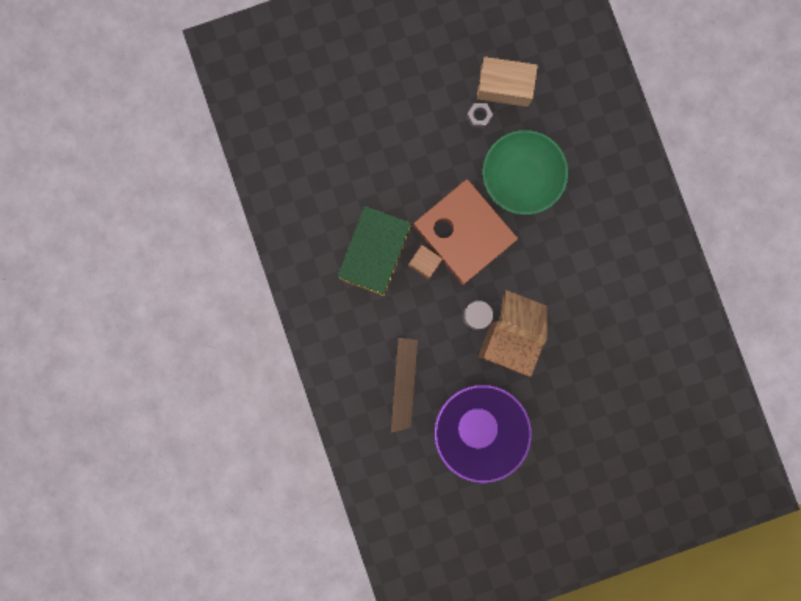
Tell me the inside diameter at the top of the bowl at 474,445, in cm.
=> 12.6cm
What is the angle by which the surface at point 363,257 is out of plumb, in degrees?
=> 90 deg
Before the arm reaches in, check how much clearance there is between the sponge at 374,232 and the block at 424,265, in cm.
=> 1.7cm
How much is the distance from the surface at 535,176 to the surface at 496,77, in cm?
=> 15.3cm
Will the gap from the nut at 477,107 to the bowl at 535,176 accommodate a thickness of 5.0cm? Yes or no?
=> No
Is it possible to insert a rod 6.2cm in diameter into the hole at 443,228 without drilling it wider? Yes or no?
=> No
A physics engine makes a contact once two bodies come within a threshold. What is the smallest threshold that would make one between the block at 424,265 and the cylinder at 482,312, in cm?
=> 6.7cm
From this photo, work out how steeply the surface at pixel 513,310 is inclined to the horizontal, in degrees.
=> 62 deg
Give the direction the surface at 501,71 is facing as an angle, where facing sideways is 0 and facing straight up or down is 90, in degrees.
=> 90 deg
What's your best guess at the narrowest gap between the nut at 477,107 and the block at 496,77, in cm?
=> 1.0cm
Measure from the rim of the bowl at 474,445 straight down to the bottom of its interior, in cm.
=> 6.7cm
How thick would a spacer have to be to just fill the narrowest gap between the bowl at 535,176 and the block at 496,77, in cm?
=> 4.7cm
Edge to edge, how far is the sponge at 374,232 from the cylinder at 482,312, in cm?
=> 11.6cm
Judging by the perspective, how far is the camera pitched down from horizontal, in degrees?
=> 87 deg
